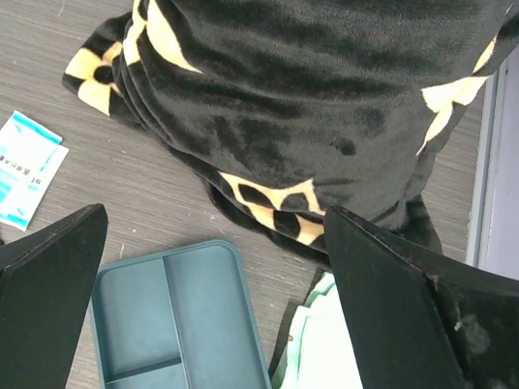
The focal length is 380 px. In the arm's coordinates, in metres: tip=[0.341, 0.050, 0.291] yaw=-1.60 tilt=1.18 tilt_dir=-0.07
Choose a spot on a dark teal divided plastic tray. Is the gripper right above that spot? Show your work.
Dark teal divided plastic tray: pixel (176, 333)
Where the gripper would land: (192, 260)
Offset right in the image: about -0.015 m
Offset up in the image: about -0.073 m
Image right, in the arm's axes = (cos(yaw), sin(yaw)) = (cos(-1.60), sin(-1.60)) = (-0.029, -1.000)
Image up, in the arm's axes = (-sin(yaw), cos(yaw)) = (1.000, -0.029)
Move = offset right * image right + offset up * image up = -0.015 * (-0.029, -1.000) + (-0.073) * (1.000, -0.029) = (-0.073, 0.017) m
Target = tip + move = (0.341, 0.050) + (-0.073, 0.017) = (0.268, 0.067) m
Length of the move = sqrt((-0.073)^2 + 0.017^2) = 0.075 m
Lined up (within 0.02 m)? 0.075 >= 0.02, so no
